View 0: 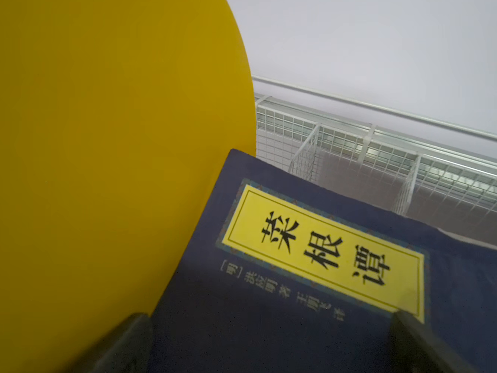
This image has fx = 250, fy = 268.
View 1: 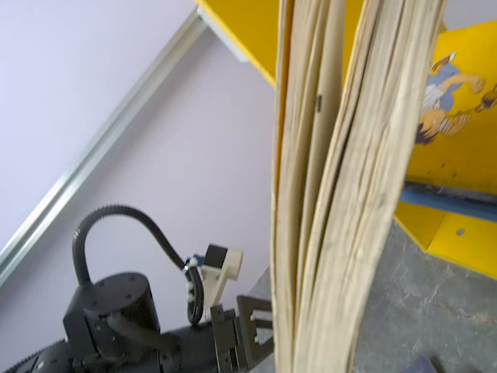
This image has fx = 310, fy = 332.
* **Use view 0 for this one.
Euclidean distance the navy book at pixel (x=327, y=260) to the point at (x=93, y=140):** 4 inches.
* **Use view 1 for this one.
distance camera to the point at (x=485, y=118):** 8 inches.
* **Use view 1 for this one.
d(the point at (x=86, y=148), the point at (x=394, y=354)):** 22 inches.
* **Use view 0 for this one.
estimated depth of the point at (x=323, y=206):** 5 inches.
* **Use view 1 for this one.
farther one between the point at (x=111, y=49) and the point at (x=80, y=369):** The point at (x=111, y=49).
